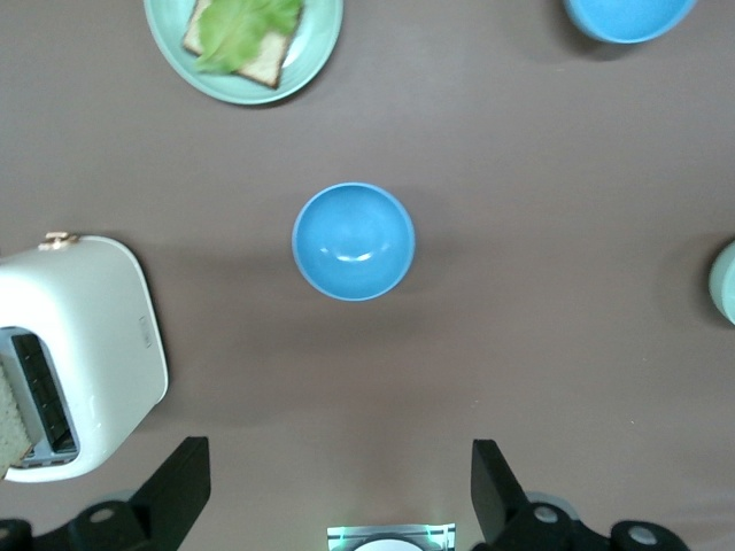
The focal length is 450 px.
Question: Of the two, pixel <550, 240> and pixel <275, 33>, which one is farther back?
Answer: pixel <550, 240>

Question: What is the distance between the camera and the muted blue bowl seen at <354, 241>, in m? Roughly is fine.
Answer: 0.53

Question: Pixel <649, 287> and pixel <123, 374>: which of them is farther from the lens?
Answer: pixel <649, 287>

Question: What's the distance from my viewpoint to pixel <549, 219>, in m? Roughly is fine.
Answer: 0.54

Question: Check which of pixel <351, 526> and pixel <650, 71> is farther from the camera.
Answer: pixel <351, 526>

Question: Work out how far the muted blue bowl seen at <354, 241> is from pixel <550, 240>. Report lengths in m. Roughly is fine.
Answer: 0.24

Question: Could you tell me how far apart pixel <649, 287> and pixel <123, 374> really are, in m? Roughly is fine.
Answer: 0.64

